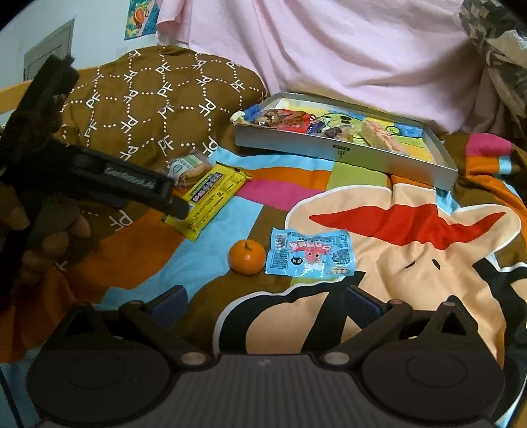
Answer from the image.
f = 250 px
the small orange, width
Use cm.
About 3.6 cm, judging by the image.

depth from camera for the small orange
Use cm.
Its depth is about 22.7 cm.

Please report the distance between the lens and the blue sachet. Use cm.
24.4 cm or so.

